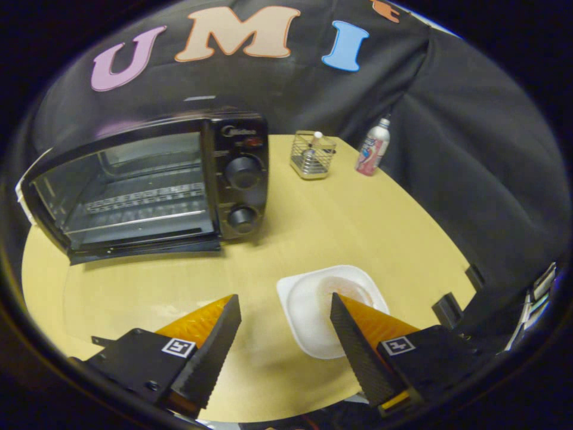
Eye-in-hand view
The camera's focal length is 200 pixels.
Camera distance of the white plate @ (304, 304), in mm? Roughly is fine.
218mm
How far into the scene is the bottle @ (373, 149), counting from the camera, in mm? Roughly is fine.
485mm
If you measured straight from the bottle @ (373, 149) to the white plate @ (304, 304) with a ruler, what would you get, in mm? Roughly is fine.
486mm
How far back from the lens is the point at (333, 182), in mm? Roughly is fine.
492mm
